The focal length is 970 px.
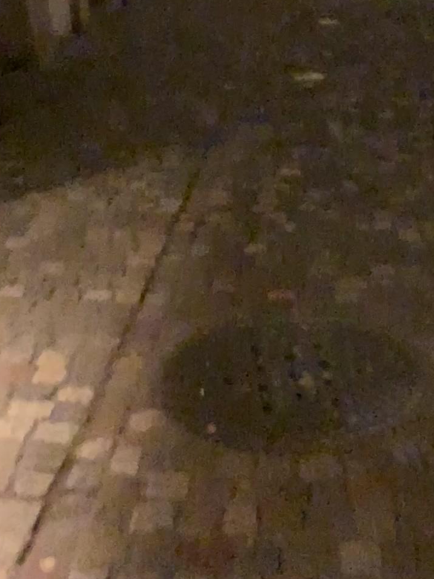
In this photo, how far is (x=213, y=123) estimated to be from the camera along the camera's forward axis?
4706 millimetres

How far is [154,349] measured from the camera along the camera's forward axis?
271 cm

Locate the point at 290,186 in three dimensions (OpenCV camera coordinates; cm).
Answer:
(30, -41, 388)

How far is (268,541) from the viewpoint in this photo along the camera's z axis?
6.40 feet

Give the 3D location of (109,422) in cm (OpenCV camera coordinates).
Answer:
(-26, 32, 237)

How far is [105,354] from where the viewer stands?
8.82 ft

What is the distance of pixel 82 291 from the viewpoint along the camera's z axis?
3.05 metres

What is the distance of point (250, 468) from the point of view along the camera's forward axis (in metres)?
2.18

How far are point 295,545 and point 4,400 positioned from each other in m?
0.89

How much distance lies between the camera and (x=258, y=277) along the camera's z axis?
10.2 feet

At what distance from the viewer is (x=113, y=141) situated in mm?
4485

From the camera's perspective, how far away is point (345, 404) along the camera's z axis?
7.94 feet

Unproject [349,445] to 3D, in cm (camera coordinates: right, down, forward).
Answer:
(30, 36, 224)
